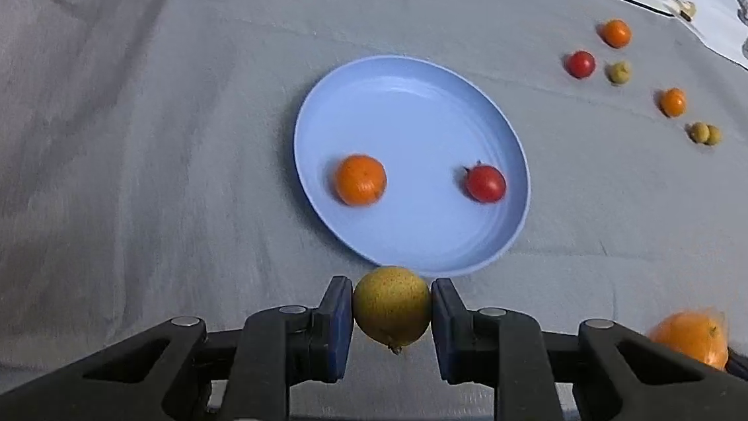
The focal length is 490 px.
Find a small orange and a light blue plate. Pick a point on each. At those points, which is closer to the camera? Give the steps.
Small orange: at (359, 177), depth ≈ 34.7 cm
Light blue plate: at (402, 112), depth ≈ 41.3 cm
Depths: 34.7 < 41.3
Closer to the camera: small orange
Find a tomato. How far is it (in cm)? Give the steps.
Pixel: (487, 186)
Opposite edges: (465, 177), (506, 191)
Size in the image = √((506 - 465)² + (191 - 177)²) = 43 px
Real size ≈ 3.5 cm
Depth = focal length · real size / size in the image = 490 · 3.5 / 43 = 39.9 cm
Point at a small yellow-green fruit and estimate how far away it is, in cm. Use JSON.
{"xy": [392, 299], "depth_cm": 12.7}
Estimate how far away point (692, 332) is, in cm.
16.0
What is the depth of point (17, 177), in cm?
19.8
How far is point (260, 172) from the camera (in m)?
0.35
